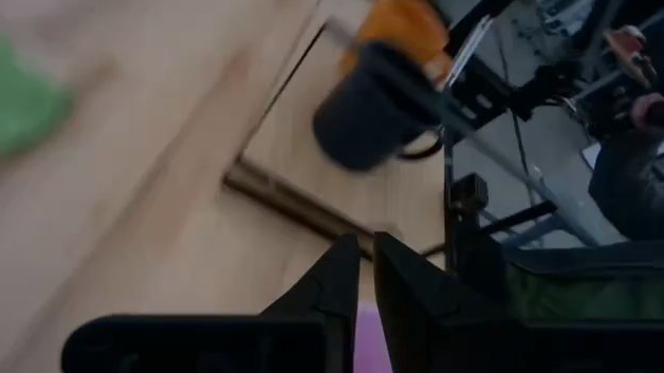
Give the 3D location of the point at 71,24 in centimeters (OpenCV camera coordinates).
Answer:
(-23.7, -14.7, 31.2)

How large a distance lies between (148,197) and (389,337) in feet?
0.835

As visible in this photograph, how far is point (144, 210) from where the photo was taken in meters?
0.270

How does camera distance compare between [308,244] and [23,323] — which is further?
[308,244]

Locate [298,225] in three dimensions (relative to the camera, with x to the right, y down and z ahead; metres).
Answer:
(-0.034, 0.040, 0.349)

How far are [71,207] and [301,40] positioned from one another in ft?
1.042

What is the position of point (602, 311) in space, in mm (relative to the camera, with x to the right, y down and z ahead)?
(523, 241, 649)

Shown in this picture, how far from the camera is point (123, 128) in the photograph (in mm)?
292

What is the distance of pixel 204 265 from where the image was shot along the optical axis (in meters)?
0.276

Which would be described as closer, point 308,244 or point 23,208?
point 23,208

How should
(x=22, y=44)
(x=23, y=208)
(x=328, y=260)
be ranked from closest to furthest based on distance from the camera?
(x=328, y=260) → (x=23, y=208) → (x=22, y=44)

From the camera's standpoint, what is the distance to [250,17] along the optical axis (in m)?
0.475

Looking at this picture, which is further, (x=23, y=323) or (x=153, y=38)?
(x=153, y=38)

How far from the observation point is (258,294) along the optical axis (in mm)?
290

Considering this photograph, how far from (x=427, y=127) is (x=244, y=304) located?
0.744 feet

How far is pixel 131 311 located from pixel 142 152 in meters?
0.131

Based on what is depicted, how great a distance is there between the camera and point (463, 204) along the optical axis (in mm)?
456

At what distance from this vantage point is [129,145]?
0.947 feet

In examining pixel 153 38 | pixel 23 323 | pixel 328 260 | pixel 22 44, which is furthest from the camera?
pixel 153 38

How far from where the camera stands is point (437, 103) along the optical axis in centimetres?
33.7

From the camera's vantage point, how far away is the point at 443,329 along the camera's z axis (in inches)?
2.11

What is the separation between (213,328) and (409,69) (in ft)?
1.193

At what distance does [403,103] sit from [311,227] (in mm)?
155
